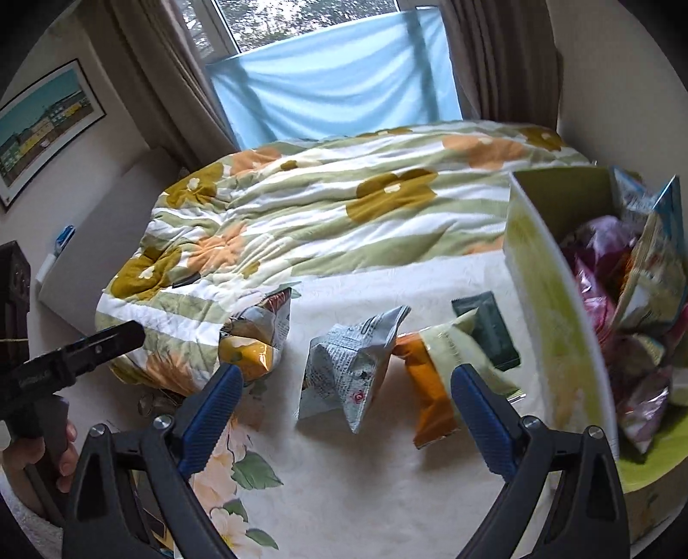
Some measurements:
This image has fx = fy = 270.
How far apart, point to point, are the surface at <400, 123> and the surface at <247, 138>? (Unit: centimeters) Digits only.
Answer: 89.2
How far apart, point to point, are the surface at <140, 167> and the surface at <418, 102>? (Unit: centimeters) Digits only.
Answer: 151.3
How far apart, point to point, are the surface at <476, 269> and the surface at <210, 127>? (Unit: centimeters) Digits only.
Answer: 141.2
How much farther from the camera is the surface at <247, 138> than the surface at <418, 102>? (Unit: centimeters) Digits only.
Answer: 21.0
